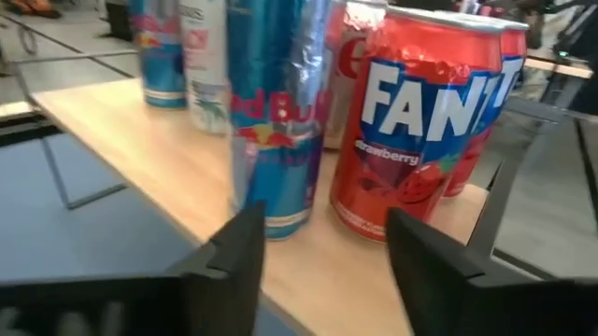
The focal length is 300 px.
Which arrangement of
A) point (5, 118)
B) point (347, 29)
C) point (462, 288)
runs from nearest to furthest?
point (462, 288)
point (347, 29)
point (5, 118)

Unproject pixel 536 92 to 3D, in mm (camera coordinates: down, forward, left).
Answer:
(-691, 2682, -2108)

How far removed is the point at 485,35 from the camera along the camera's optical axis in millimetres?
130

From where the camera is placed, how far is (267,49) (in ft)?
0.402

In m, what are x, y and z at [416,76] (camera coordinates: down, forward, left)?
(-0.041, 0.132, -0.050)

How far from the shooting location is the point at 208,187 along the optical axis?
213mm

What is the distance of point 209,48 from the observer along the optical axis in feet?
0.758

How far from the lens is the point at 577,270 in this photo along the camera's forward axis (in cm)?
142.2

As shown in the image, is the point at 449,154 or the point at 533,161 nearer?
the point at 449,154

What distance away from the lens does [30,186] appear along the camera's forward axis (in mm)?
409

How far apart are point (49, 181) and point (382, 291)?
0.479 meters

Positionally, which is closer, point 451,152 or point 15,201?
point 451,152

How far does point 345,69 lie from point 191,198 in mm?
145

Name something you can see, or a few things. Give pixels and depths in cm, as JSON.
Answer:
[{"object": "Fanta can", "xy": [417, 121], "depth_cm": 13.9}]

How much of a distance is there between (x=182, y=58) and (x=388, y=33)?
0.218 m

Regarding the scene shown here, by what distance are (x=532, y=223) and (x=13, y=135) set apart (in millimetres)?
2175

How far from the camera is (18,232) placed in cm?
34.1

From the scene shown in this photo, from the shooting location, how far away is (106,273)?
0.312 m
